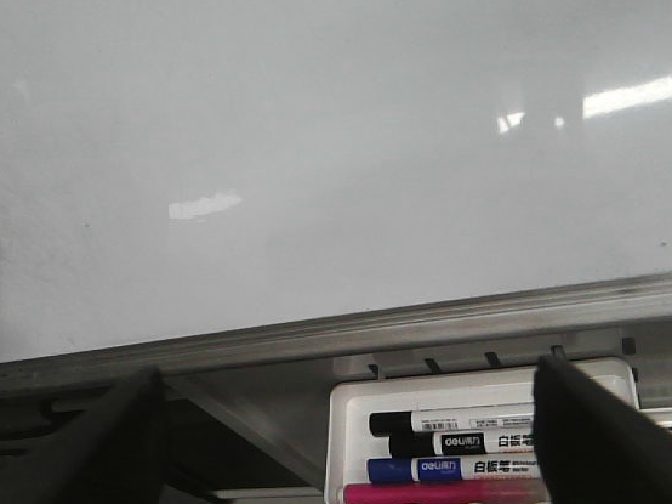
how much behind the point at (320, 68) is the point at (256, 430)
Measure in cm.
I'd say 25.3 cm.

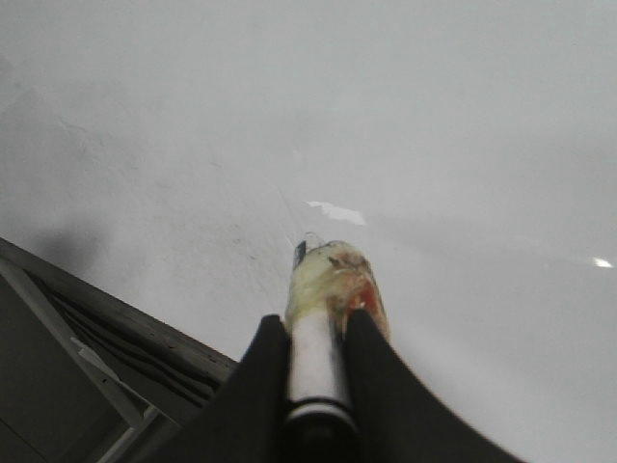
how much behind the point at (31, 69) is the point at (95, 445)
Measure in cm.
I'd say 77.1 cm.

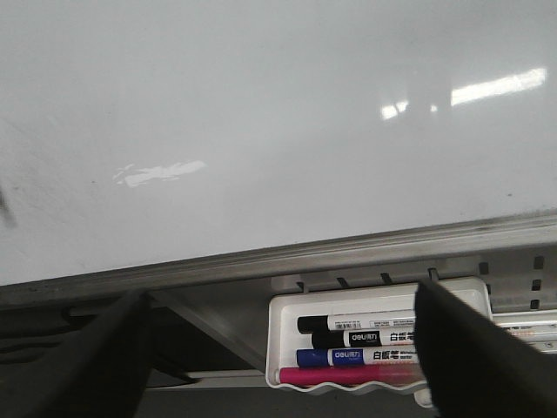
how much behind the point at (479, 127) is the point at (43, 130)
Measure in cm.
I'd say 9.0 cm.

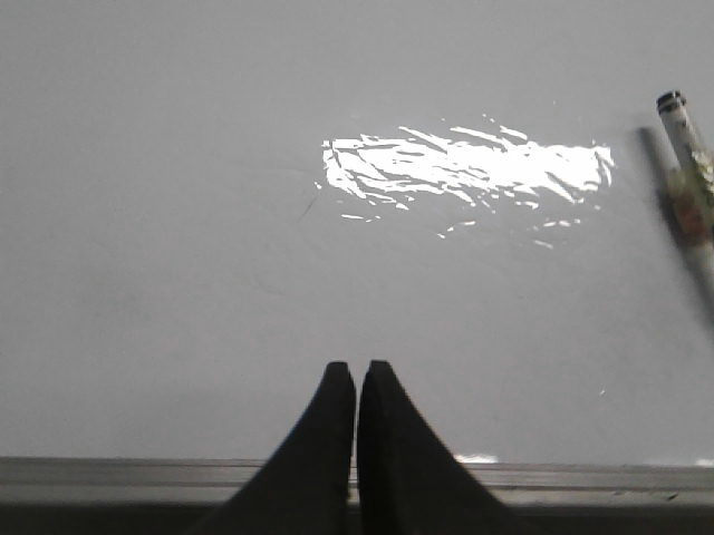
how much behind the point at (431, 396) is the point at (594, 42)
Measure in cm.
I'd say 8.9 cm.

